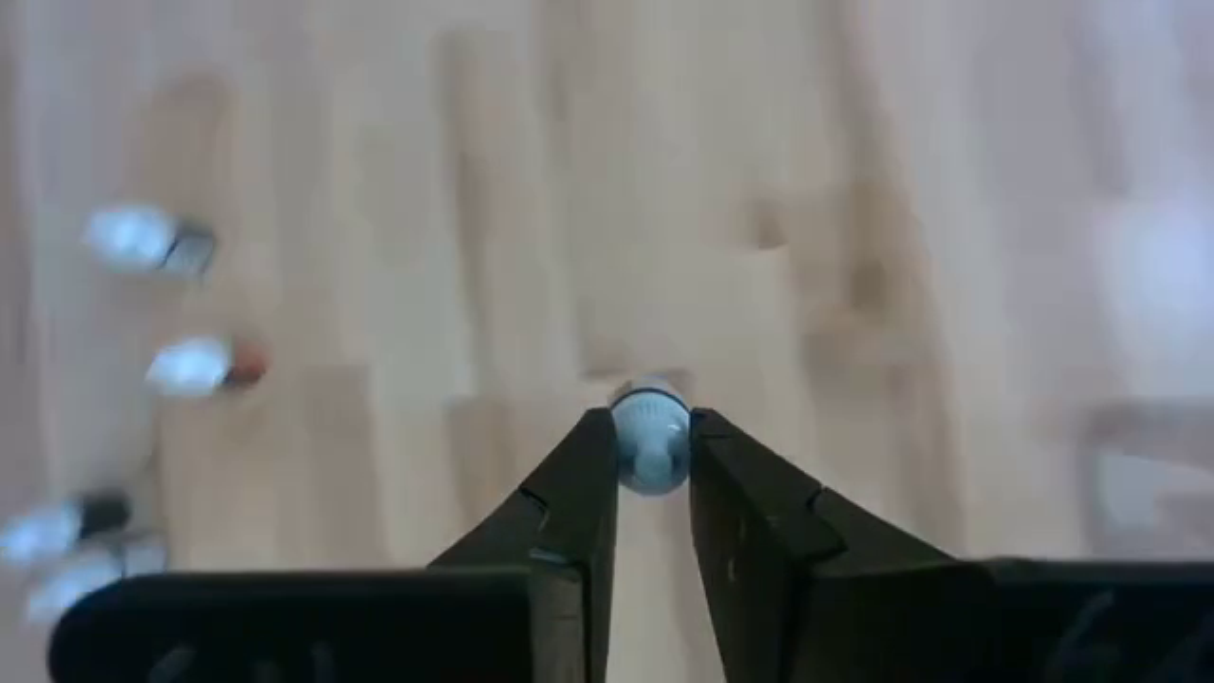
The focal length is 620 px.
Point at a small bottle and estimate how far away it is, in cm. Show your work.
Pixel: (148, 243)
Endpoints: (147, 273), (153, 207)
Span in the image = sqrt((153 - 147)^2 + (273 - 207)^2) = 66 px
Actual span: about 2.5 cm
Depth = focal length * actual span / span in the image = 620 * 2.5 / 66 = 23.5 cm
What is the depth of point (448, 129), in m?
0.257
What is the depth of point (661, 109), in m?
0.258
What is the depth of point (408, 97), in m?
0.258
